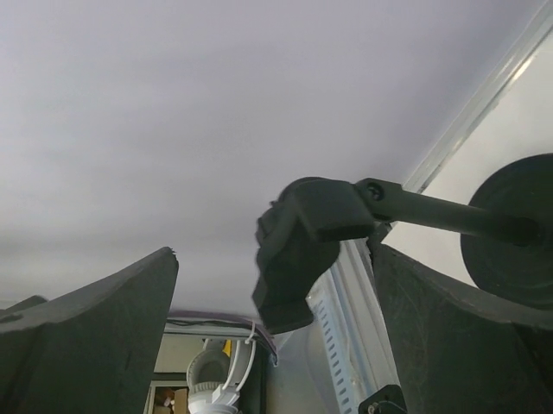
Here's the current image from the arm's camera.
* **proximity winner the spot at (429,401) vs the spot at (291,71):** the spot at (429,401)
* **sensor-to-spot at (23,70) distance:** 0.306 meters
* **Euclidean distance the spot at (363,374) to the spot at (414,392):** 0.303 meters
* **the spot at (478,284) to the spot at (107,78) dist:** 0.366 meters
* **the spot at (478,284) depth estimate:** 0.253 meters
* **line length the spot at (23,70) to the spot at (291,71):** 0.247 meters
